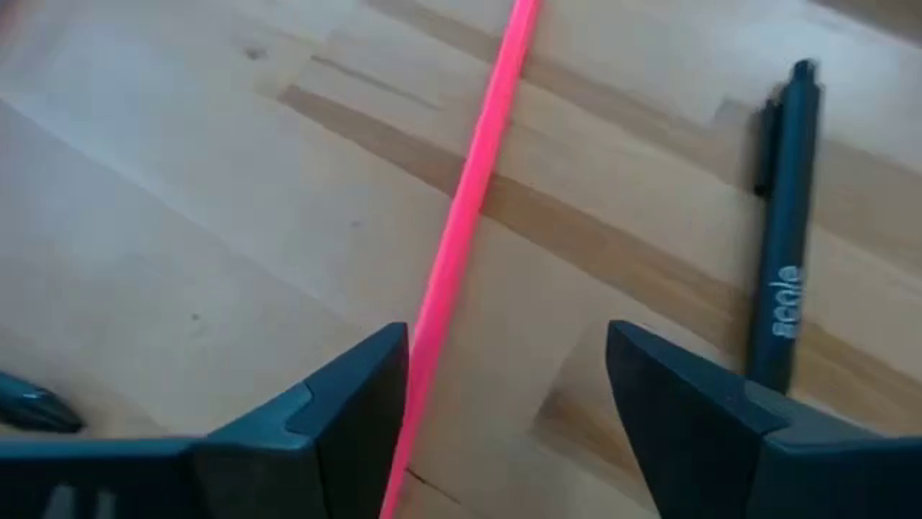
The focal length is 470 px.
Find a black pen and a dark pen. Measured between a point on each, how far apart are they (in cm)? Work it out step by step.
Black pen: at (793, 113), depth: about 13.4 cm
Dark pen: at (36, 411), depth: about 11.6 cm
Gap in the image plane: about 21.9 cm
Depth gap = 13.4 - 11.6 = 1.8 cm
Distance = sqrt(gap in the image plane^2 + depth gap^2) = sqrt(21.9^2 + 1.8^2) = 22.0 cm
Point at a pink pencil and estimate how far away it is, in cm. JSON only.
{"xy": [450, 265], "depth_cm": 12.8}
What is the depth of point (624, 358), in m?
0.095
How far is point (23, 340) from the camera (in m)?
0.126
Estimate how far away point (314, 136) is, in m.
0.143
